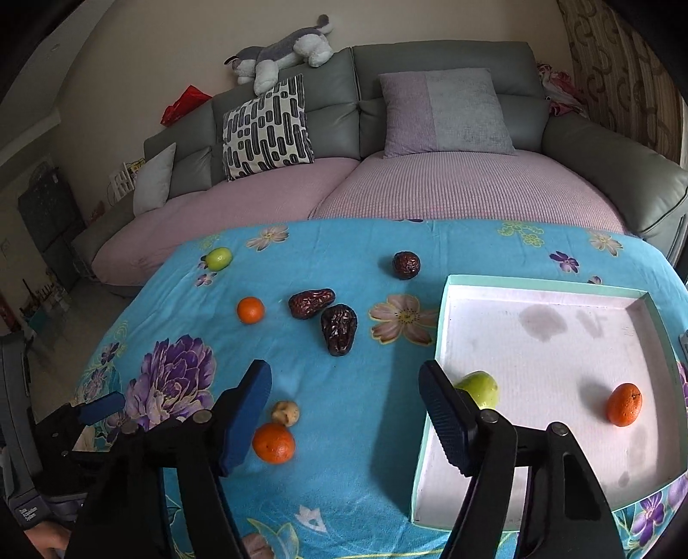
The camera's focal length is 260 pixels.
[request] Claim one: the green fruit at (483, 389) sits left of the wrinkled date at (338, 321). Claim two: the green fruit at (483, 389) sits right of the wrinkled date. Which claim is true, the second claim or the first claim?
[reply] The second claim.
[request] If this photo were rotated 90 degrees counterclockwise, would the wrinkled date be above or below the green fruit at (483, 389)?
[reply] Below.
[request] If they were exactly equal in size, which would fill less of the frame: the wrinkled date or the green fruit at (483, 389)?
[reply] The wrinkled date.
